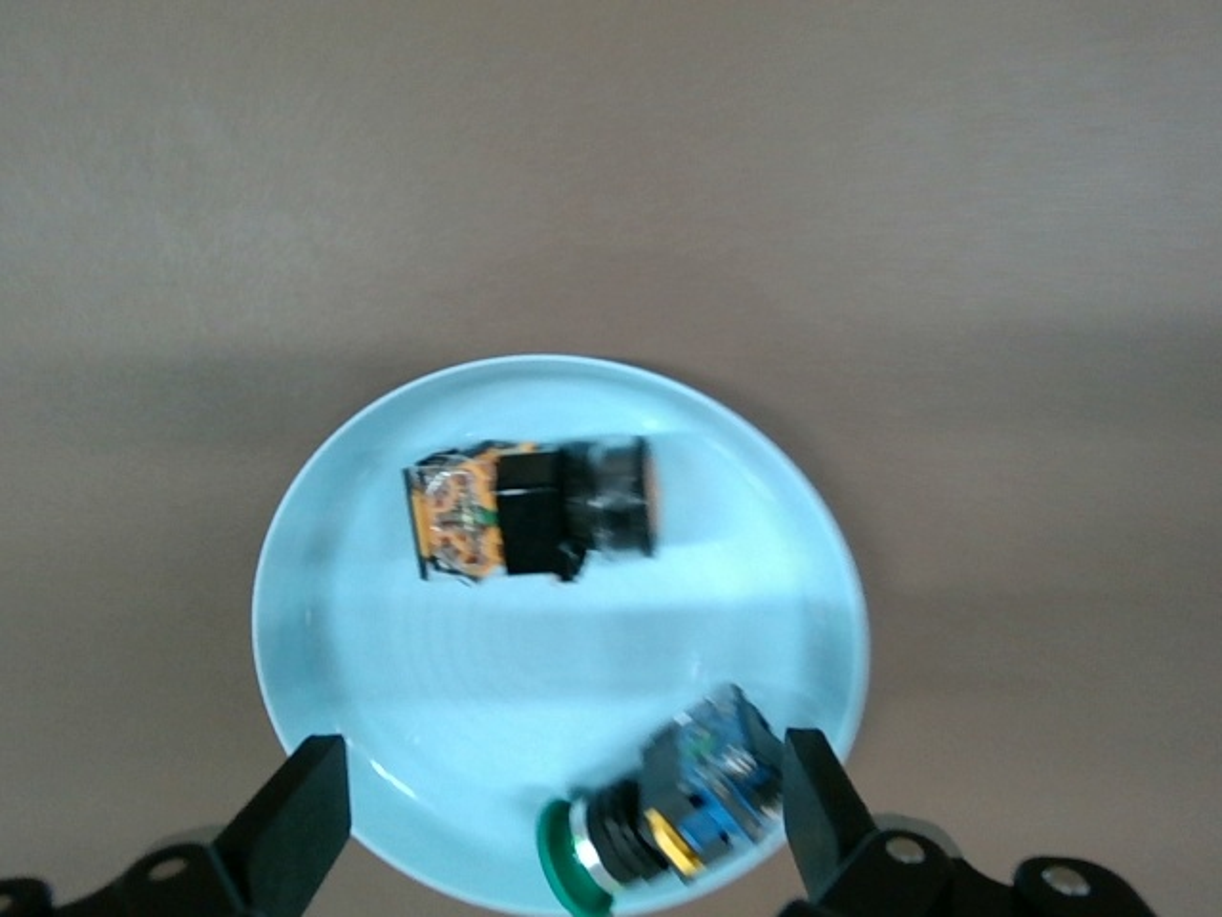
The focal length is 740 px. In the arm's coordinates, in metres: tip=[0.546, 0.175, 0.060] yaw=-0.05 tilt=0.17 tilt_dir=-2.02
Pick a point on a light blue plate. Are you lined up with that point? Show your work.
Light blue plate: pixel (489, 698)
Going straight down, the gripper lands at: (599, 606)
Offset right in the picture ≈ -0.037 m
Offset up in the picture ≈ -0.033 m
Picture right, in the arm's axes = (cos(yaw), sin(yaw)) = (cos(-0.05), sin(-0.05)) = (0.999, -0.050)
Picture up, in the arm's axes = (-sin(yaw), cos(yaw)) = (0.050, 0.999)
Move = offset right · picture right + offset up · picture up = -0.037 · (0.999, -0.050) + (-0.033) · (0.050, 0.999) = (-0.039, -0.031) m
Goal = tip + move = (0.546, 0.175) + (-0.039, -0.031) = (0.507, 0.144) m
Length of the move = √((-0.039)² + (-0.031)²) = 0.050 m
Lined up (within 0.02 m)? 0.050 ≥ 0.02, so no
